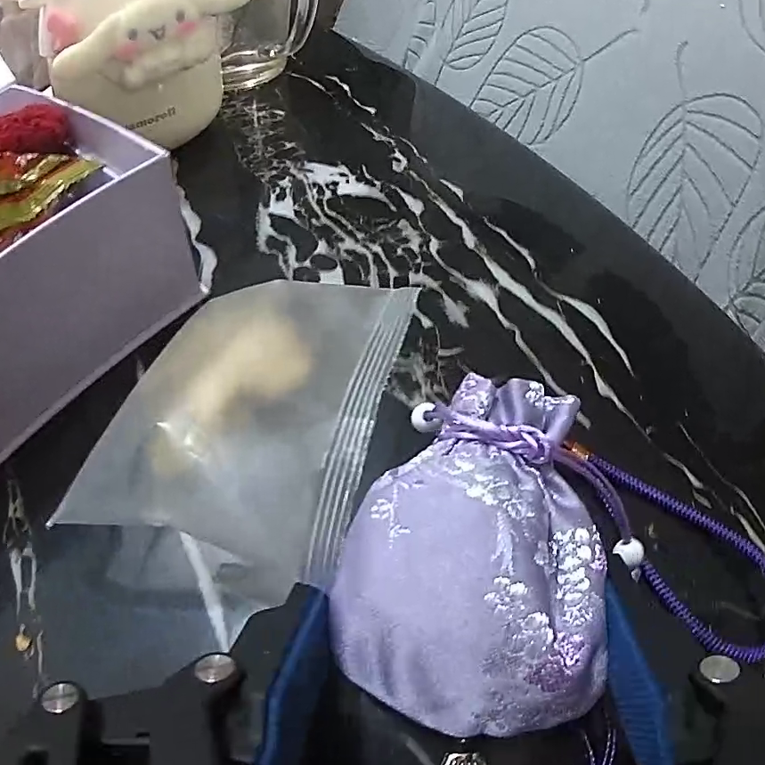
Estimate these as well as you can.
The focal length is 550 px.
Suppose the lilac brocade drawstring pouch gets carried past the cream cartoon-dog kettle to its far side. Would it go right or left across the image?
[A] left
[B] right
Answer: A
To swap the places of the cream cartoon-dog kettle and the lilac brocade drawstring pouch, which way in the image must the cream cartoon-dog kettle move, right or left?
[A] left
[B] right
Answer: B
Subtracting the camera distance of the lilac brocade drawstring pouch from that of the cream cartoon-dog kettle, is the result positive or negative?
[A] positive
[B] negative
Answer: A
